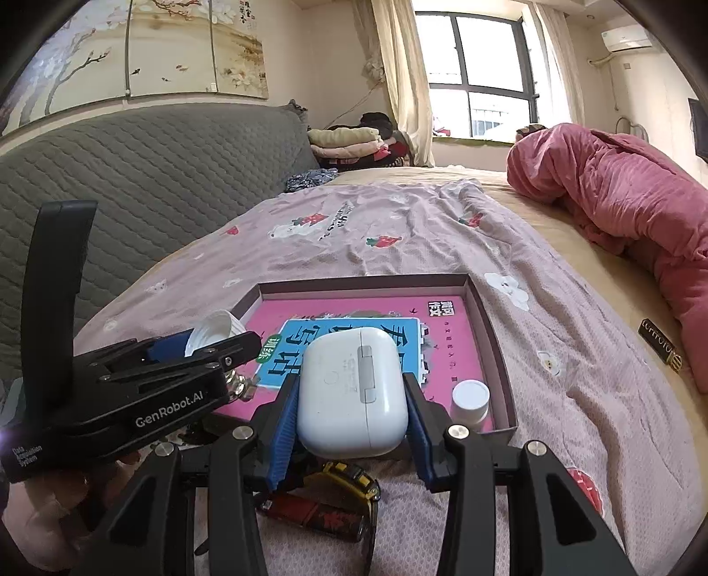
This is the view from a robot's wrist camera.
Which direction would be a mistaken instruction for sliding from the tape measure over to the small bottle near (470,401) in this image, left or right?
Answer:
left
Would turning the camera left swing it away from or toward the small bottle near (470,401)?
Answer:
away from
